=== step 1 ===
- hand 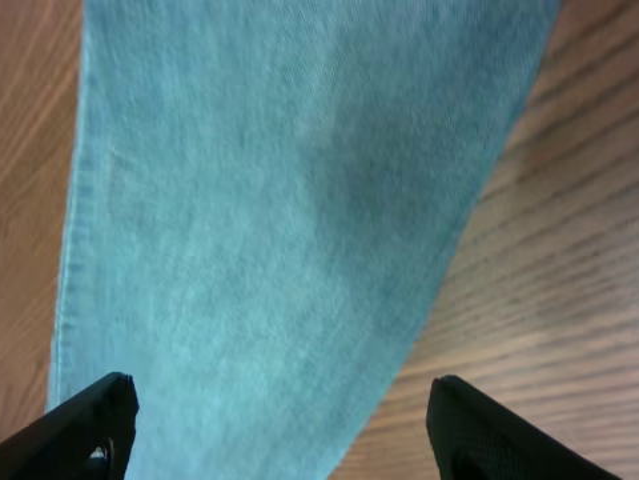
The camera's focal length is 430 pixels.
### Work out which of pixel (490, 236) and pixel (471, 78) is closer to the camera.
Pixel (471, 78).

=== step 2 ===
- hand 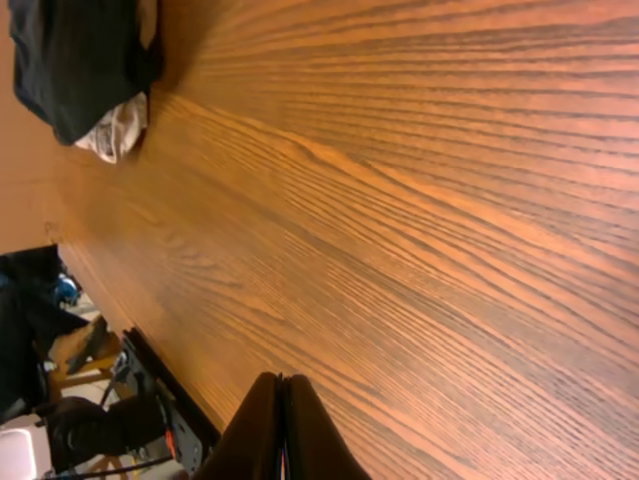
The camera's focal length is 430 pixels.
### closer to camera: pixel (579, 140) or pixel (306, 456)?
Pixel (306, 456).

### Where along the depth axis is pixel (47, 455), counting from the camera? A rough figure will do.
43 cm.

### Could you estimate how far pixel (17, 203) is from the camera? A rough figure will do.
84 cm.

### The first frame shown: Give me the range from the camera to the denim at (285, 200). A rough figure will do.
19 cm.

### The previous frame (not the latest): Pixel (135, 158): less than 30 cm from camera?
Yes.

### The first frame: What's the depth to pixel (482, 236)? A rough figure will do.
17 cm.

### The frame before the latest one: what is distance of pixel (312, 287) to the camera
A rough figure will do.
21 cm.

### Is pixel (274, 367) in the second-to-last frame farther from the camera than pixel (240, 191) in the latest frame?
No.

